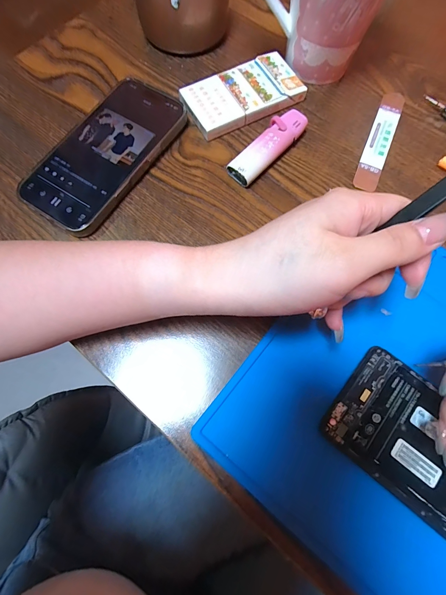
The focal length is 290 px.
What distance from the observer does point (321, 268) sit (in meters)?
0.128

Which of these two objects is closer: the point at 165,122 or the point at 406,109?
the point at 165,122

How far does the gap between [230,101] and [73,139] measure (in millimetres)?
141

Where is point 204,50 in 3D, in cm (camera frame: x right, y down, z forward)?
(-1.9, -24.9, 29.4)

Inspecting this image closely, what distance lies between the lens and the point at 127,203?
9.55 inches

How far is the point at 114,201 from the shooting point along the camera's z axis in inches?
9.28

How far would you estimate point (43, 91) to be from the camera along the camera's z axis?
0.909 ft

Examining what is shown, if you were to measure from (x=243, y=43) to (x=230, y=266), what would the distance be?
0.295m

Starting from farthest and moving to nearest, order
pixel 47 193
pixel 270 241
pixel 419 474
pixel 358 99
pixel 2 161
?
1. pixel 358 99
2. pixel 2 161
3. pixel 47 193
4. pixel 419 474
5. pixel 270 241

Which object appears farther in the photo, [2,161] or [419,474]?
[2,161]

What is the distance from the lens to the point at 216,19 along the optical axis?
0.284m

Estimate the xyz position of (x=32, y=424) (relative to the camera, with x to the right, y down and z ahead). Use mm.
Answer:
(-265, 176, 406)

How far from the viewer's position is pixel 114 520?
326mm

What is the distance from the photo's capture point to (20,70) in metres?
0.286

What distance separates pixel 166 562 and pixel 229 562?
0.075 m

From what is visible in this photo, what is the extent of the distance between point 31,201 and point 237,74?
0.214m

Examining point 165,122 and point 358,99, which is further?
point 358,99

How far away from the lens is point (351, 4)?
8.59 inches

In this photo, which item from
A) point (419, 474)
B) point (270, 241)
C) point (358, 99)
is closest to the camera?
point (270, 241)

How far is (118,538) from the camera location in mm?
321

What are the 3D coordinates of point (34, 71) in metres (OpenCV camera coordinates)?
(-0.183, -0.221, 0.285)

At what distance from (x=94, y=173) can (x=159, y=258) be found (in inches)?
5.52

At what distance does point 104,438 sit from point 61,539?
5.88 inches
